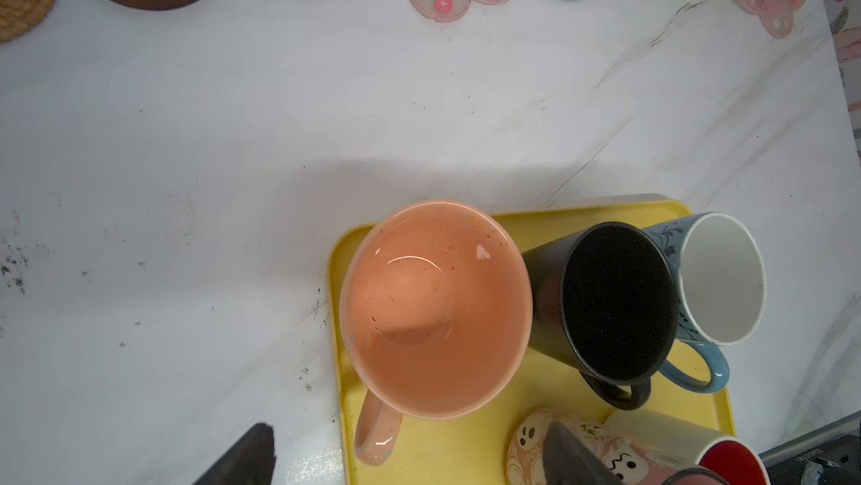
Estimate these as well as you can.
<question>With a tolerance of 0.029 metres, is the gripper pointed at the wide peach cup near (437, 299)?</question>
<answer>no</answer>
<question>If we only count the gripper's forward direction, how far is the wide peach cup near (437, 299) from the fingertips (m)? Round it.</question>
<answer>Counting only the direction the gripper points, the wide peach cup near (437, 299) is ahead of the jaw tips by 0.16 metres.</answer>
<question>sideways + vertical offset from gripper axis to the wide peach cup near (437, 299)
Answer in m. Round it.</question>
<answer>To center the wide peach cup near (437, 299) on the tool axis, the gripper moves 0.03 metres to the right and 0.06 metres down.</answer>
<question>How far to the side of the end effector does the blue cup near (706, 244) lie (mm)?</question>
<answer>The left-right offset of the blue cup near (706, 244) with respect to the end effector is 223 millimetres to the right.</answer>
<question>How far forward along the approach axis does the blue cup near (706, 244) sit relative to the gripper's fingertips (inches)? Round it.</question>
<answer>The approach-axis offset between the TCP and the blue cup near (706, 244) is 6 inches.</answer>
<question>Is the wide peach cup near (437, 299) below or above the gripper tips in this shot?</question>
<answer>The wide peach cup near (437, 299) appears above the gripper tips in the shot.</answer>
